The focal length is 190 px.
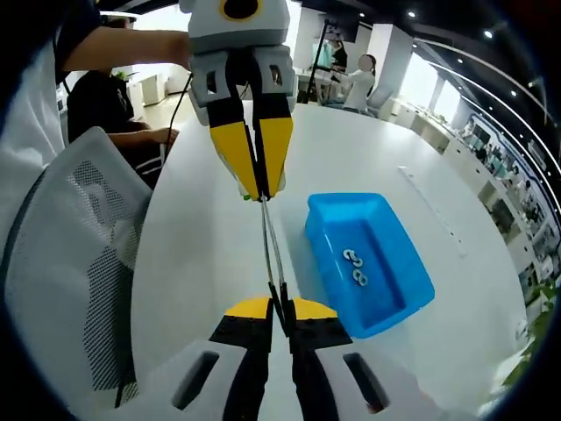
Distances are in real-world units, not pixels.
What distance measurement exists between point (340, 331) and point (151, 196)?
0.320 m

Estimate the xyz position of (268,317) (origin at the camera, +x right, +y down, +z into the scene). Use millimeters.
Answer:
(-7, 51, 83)

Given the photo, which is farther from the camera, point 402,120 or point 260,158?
point 402,120

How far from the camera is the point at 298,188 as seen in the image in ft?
1.004

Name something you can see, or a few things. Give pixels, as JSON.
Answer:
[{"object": "mesh-backed chair", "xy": [80, 264]}]

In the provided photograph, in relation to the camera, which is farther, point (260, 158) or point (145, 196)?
point (145, 196)

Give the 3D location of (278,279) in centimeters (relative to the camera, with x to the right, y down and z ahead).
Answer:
(-0.5, 7.3, 19.9)

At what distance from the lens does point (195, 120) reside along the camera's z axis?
0.451m

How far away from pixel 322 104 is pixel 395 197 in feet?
6.782

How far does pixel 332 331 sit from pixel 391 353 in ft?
0.569

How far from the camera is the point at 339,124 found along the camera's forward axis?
1.873ft

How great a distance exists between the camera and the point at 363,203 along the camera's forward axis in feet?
0.833

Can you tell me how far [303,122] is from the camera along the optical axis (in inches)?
20.47

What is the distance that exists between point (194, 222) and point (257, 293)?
127 mm

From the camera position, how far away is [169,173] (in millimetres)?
288

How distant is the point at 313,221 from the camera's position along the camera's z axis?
0.217 m

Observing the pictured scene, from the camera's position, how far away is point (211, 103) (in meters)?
0.097
